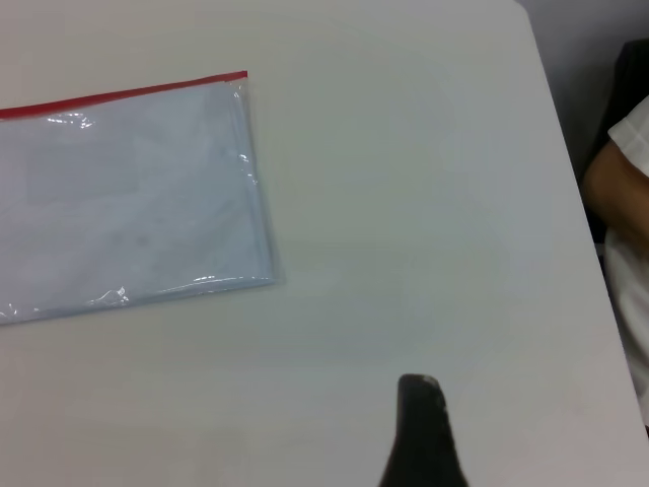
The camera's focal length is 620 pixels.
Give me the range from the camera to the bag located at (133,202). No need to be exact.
55cm.
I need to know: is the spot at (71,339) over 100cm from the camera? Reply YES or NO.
NO.
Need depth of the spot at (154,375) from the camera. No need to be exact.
47cm.
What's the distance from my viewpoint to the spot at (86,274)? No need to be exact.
51cm.
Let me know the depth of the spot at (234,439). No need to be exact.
45cm.
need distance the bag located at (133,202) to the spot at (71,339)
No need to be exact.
13cm.
